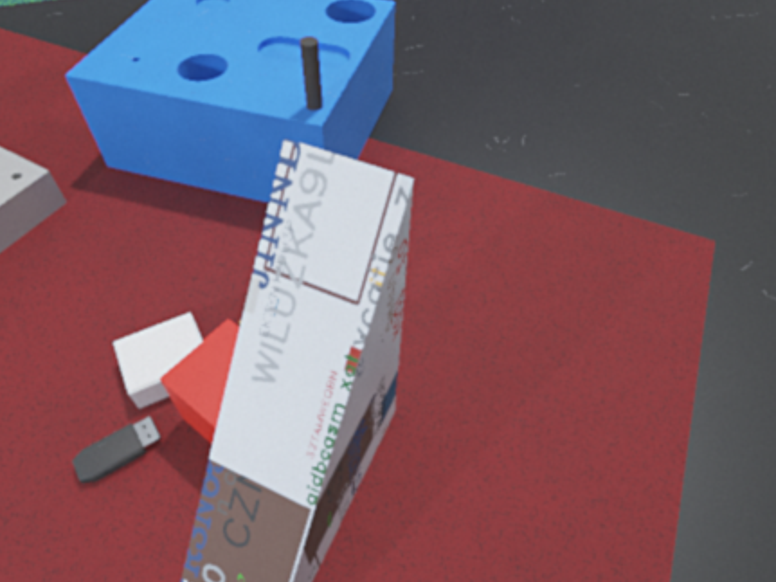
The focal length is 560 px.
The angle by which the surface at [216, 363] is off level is 0°.
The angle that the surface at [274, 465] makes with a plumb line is 40°.
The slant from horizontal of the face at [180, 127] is 90°.
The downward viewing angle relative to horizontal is 52°.
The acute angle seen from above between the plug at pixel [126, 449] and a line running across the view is 35°.
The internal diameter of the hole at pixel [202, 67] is 3.3 cm.
